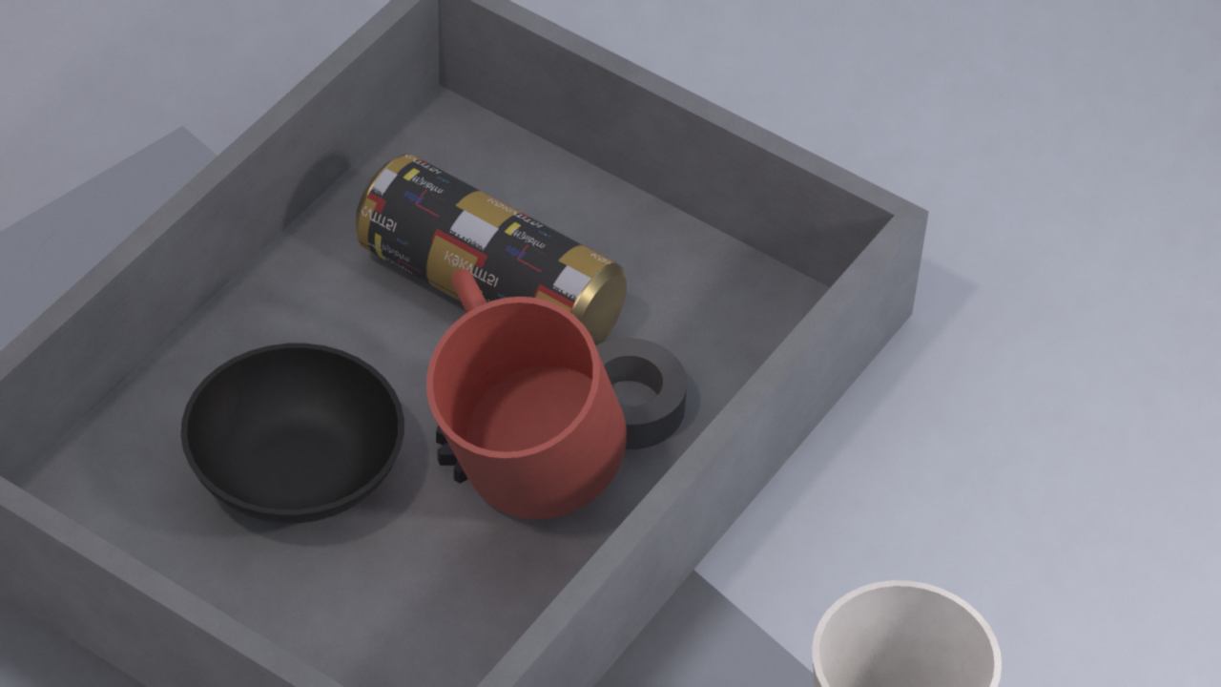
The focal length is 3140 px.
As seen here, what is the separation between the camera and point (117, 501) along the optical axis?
4.855ft

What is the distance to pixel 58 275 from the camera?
1577 mm

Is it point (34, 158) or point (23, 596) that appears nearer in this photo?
point (23, 596)

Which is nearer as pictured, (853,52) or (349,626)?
(349,626)

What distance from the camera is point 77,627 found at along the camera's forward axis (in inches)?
55.84

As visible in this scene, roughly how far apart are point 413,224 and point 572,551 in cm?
19.0

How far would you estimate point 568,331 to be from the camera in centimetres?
144.8

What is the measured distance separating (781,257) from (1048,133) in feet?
0.59

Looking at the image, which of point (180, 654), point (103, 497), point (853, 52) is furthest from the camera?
point (853, 52)

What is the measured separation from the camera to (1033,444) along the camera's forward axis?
1.53 m

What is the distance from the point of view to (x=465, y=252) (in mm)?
1532

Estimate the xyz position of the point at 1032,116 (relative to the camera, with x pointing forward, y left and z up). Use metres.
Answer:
(1.680, -0.226, 0.121)

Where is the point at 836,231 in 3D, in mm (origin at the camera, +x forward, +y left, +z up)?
(1555, -112, 56)

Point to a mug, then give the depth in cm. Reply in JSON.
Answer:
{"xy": [525, 402], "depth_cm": 149.4}

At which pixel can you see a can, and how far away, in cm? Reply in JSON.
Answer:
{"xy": [483, 242], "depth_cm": 152.9}

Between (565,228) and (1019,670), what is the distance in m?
0.34

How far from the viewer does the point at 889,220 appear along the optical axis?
1.53m

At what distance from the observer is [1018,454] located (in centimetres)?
152.6

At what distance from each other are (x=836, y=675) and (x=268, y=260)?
39.9 cm
